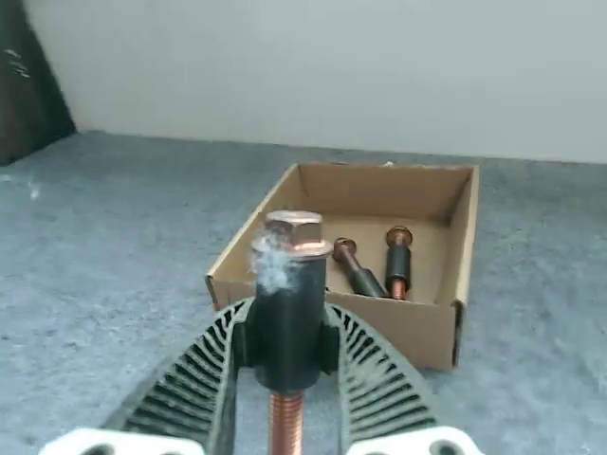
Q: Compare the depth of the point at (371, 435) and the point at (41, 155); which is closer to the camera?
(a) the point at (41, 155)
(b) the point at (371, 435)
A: b
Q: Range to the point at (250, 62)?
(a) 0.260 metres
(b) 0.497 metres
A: b
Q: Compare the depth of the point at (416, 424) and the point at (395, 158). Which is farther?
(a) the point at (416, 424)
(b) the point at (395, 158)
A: b
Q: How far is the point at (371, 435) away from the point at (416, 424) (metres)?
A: 0.009 metres
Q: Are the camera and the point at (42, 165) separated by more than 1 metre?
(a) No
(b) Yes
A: a
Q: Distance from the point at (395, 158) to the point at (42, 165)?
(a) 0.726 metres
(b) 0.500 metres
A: b
